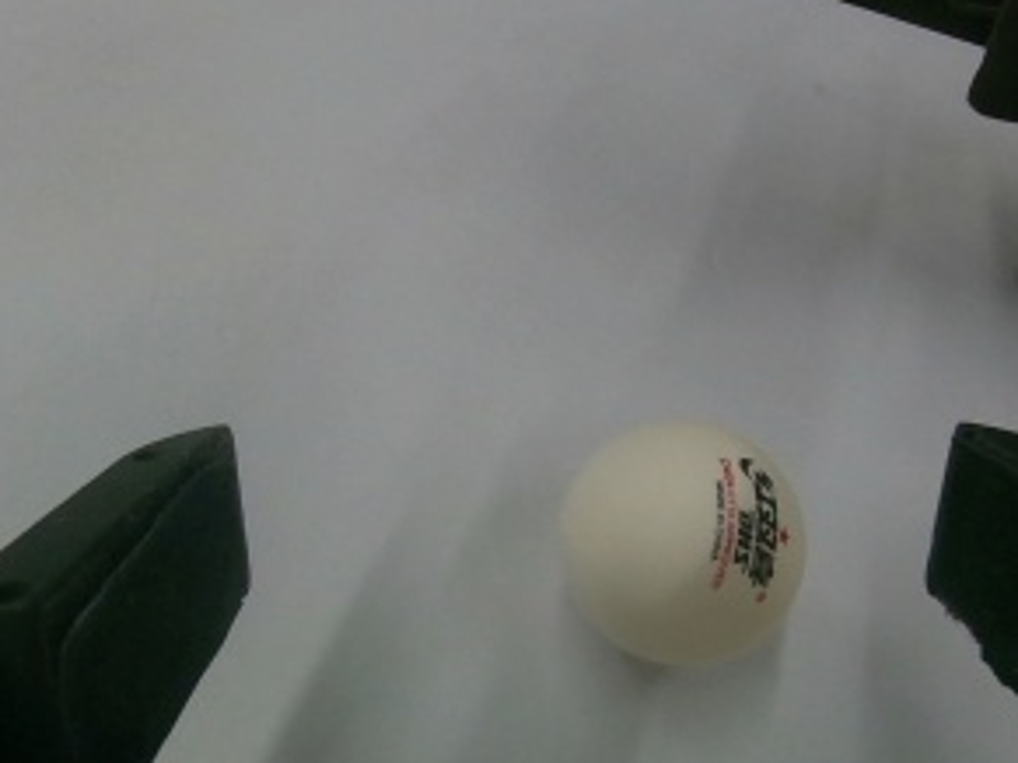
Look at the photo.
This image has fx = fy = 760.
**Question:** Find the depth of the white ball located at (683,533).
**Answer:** The depth is 110 millimetres.

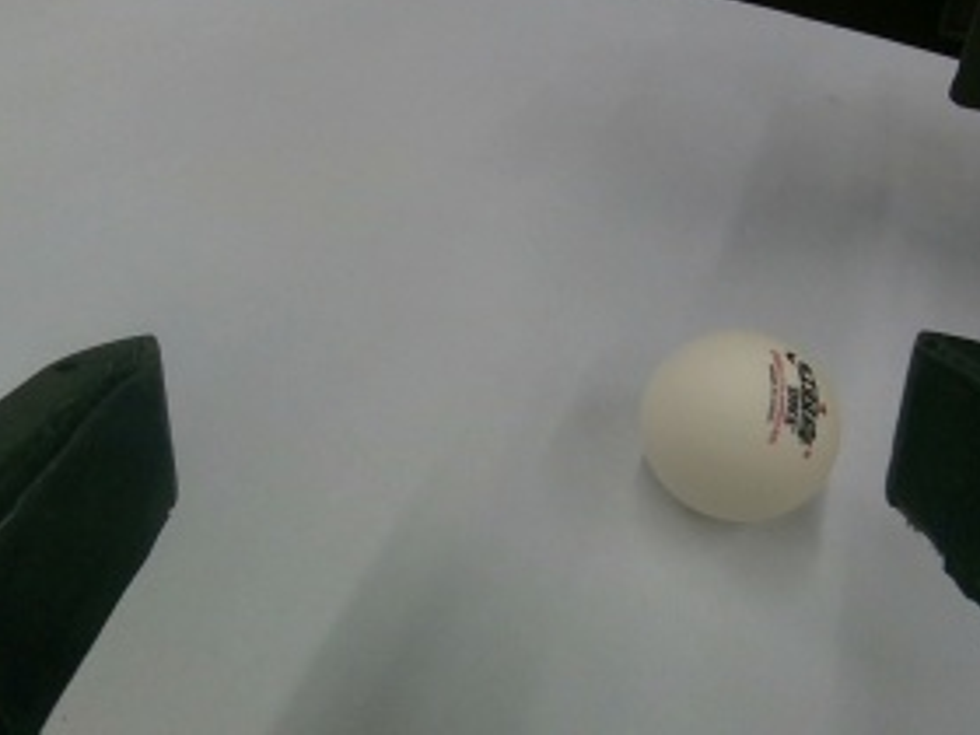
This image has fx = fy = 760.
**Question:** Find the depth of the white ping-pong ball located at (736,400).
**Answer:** The depth is 147 millimetres.

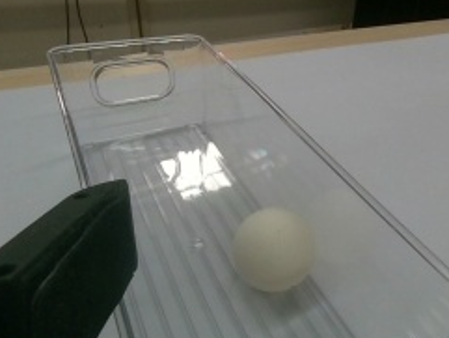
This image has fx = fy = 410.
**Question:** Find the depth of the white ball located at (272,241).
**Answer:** The depth is 185 millimetres.

